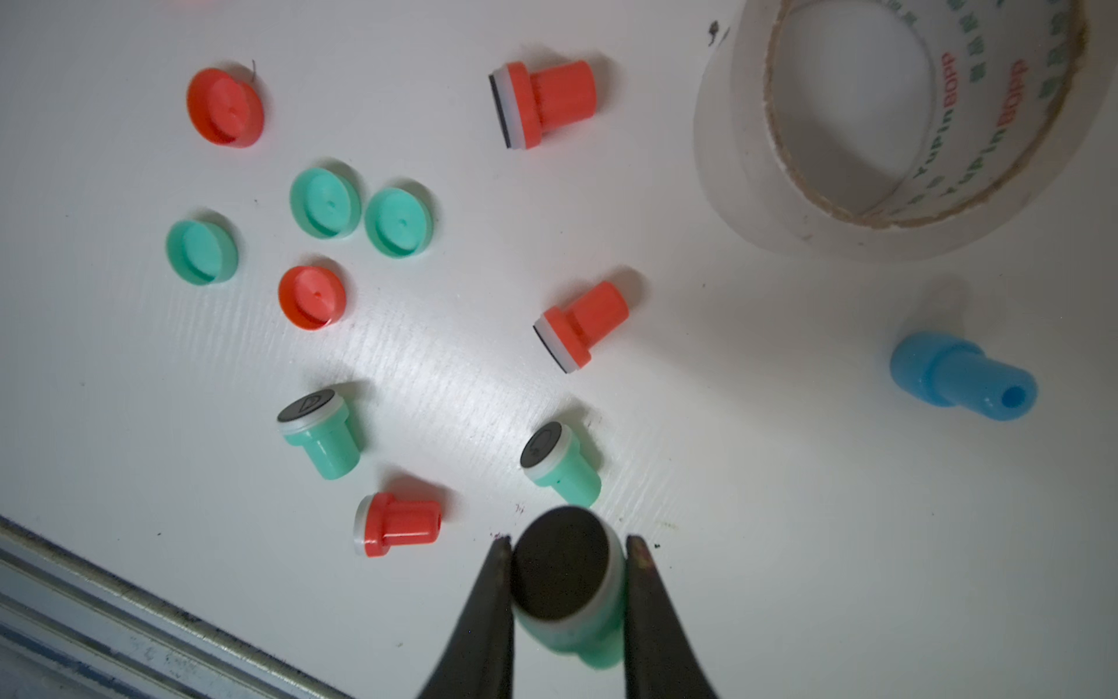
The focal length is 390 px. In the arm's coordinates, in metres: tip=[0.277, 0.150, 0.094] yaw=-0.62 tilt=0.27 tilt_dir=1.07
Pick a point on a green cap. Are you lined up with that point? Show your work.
Green cap: pixel (200, 243)
Spot straight below the gripper: (570, 565)
Offset right in the image: about -0.167 m
Offset up in the image: about 0.075 m
Image right, in the arm's axes = (cos(yaw), sin(yaw)) = (cos(-0.62), sin(-0.62)) = (0.814, -0.581)
Image up, in the arm's axes = (-sin(yaw), cos(yaw)) = (0.581, 0.814)
Move = offset right * image right + offset up * image up = -0.167 * (0.814, -0.581) + 0.075 * (0.581, 0.814) = (-0.092, 0.158) m
Target = tip + move = (0.277, 0.150) + (-0.092, 0.158) = (0.185, 0.308) m
Distance to move = sqrt((-0.092)^2 + 0.158^2) = 0.183 m
Lined up (within 0.02 m)? 0.183 >= 0.02, so no
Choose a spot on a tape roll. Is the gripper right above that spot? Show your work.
Tape roll: pixel (1015, 74)
Spot straight below the gripper: (570, 565)
Offset right in the image: about 0.129 m
Offset up in the image: about 0.119 m
Image right, in the arm's axes = (cos(yaw), sin(yaw)) = (cos(-0.62), sin(-0.62)) = (0.814, -0.581)
Image up, in the arm's axes = (-sin(yaw), cos(yaw)) = (0.581, 0.814)
Move = offset right * image right + offset up * image up = 0.129 * (0.814, -0.581) + 0.119 * (0.581, 0.814) = (0.174, 0.022) m
Target = tip + move = (0.277, 0.150) + (0.174, 0.022) = (0.451, 0.172) m
Distance to move = sqrt(0.174^2 + 0.022^2) = 0.175 m
Lined up (within 0.02 m)? 0.175 >= 0.02, so no
